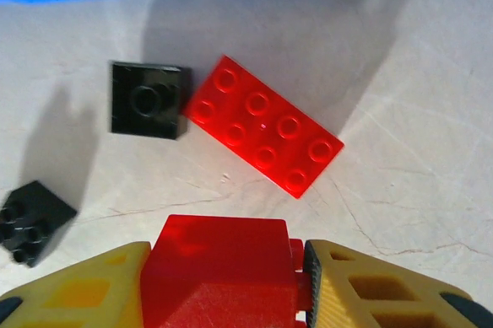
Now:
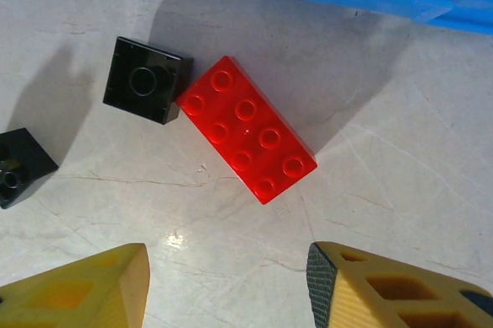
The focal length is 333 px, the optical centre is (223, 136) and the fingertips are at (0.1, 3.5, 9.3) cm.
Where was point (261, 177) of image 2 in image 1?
[289, 170]
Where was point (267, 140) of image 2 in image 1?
[286, 130]
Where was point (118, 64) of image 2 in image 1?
[118, 90]
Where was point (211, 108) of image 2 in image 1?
[221, 111]
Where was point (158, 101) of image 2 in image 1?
[165, 117]
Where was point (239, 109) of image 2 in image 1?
[250, 104]
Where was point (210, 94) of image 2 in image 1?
[217, 96]
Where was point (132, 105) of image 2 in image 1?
[139, 128]
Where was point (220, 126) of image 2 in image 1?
[235, 128]
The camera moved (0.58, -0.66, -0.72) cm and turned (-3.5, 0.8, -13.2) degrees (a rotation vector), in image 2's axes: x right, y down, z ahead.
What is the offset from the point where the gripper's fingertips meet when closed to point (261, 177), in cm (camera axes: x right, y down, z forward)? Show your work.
In image 1: (289, 170)
Lens distortion: small
Without the rotation = (289, 170) rotated by (3.5, -0.8, 13.2) degrees = (277, 163)
Shift in x = 277 − 261 = 16 px
Pixels from centre = 277 − 223 = 54 px
Depth = (focal length × move right − pixels from centre × move ahead) / shift = (333 × 0.58 − 54 × (-0.72)) / 16 = (193.14 − (-38.88)) / 16 = 232.02 / 16 = 14.5 cm
Right of the camera = (x − centre x) × depth / focal length = (261 − 223) × 14.5 / 333 = 1.7 cm
Down from the camera = (y − centre y) × depth / focal length = (177 − 136) × 14.5 / 333 = 1.8 cm
Offset = (right, down, depth) − fingertips = (1.7, 1.8, 14.5) − (0.1, 3.5, 9.3) = (1.6, -1.7, 5.2) cm
Is that point where the fingertips would close? no
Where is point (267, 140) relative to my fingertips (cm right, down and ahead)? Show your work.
In image 1: (286, 130)
Lens distortion: small
Without the rotation = (286, 130) rotated by (3.5, -0.8, 13.2) degrees = (283, 124)
Shift in x = 283 − 267 = 16 px
Pixels from centre = 283 − 223 = 60 px
Depth = (focal length × move right − pixels from centre × move ahead) / shift = (333 × 0.58 − 60 × (-0.72)) / 16 = (193.14 − (-43.2)) / 16 = 236.34 / 16 = 14.8 cm
Right of the camera = (x − centre x) × depth / focal length = (267 − 223) × 14.8 / 333 = 2.0 cm
Down from the camera = (y − centre y) × depth / focal length = (140 − 136) × 14.8 / 333 = 0.2 cm
Offset = (right, down, depth) − fingertips = (2.0, 0.2, 14.8) − (0.1, 3.5, 9.3) = (1.9, -3.3, 5.5) cm
Is that point where the fingertips would close? no
